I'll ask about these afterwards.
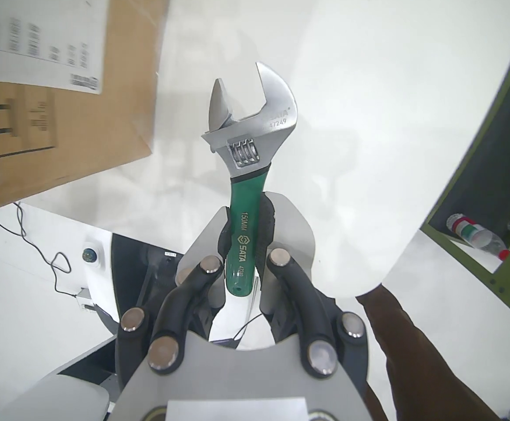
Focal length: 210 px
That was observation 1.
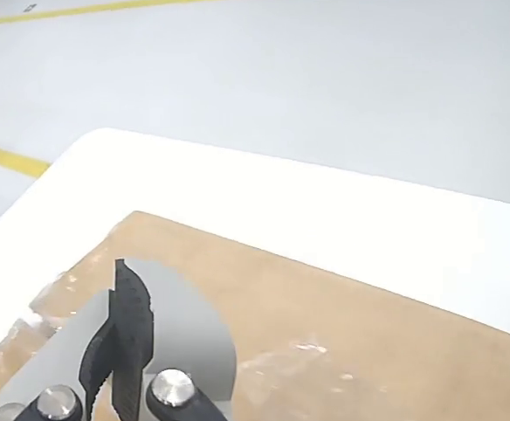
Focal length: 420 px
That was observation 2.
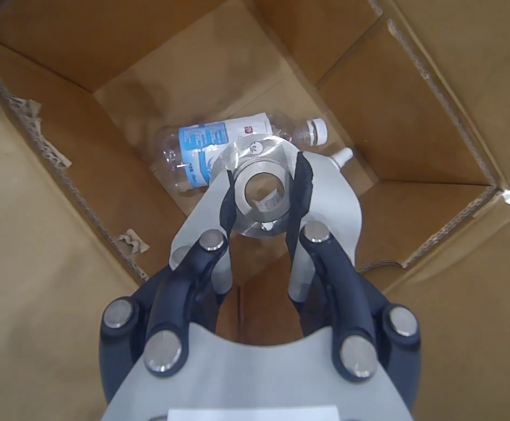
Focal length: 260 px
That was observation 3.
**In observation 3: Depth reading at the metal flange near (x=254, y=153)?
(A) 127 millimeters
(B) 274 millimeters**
(A) 127 millimeters

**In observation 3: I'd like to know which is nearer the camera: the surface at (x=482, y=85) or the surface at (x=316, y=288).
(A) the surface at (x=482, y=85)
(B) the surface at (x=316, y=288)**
(B) the surface at (x=316, y=288)

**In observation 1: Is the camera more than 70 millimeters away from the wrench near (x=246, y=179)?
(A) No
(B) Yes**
(B) Yes

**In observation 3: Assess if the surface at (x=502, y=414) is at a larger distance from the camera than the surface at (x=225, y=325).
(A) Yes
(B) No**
(B) No

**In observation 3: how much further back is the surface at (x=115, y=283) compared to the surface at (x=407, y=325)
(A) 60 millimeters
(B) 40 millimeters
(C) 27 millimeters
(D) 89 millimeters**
(D) 89 millimeters

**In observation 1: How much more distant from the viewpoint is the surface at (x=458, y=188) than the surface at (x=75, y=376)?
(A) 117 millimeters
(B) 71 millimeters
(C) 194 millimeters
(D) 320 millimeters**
(C) 194 millimeters

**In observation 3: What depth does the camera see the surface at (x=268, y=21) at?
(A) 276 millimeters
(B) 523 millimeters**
(A) 276 millimeters

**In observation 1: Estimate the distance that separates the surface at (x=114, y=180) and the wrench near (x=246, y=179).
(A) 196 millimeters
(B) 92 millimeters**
(A) 196 millimeters

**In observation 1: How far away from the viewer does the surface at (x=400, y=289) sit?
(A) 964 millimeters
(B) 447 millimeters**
(A) 964 millimeters

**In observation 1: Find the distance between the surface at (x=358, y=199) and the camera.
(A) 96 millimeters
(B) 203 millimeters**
(B) 203 millimeters

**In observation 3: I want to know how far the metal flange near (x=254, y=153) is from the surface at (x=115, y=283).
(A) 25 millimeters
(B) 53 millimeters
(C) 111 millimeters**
(C) 111 millimeters

